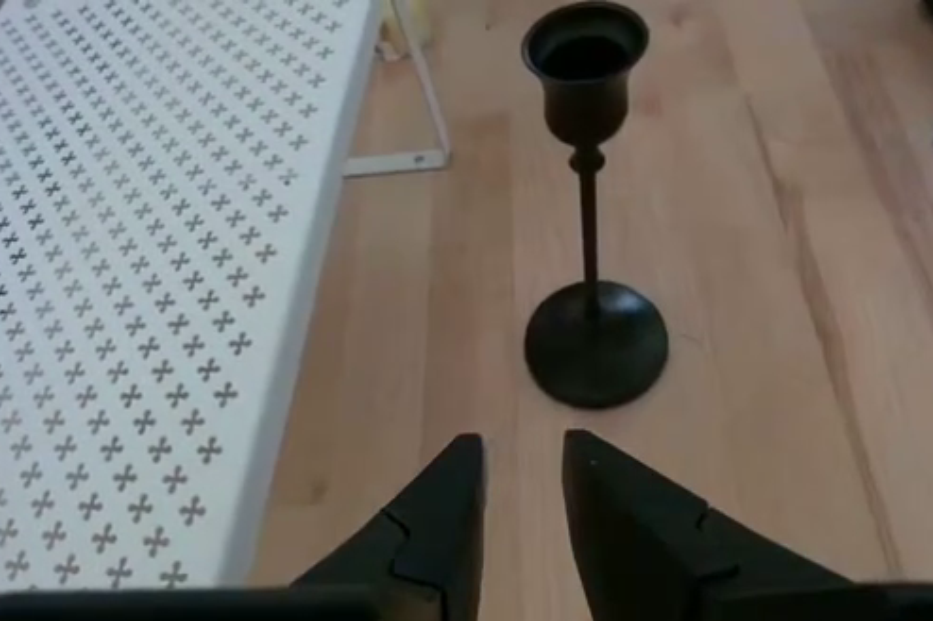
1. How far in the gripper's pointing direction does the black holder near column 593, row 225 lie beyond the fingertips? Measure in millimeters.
124
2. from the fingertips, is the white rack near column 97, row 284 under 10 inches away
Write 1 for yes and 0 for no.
1
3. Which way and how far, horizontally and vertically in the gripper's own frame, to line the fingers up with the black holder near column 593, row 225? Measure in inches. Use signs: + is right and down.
(1.5, -0.8)
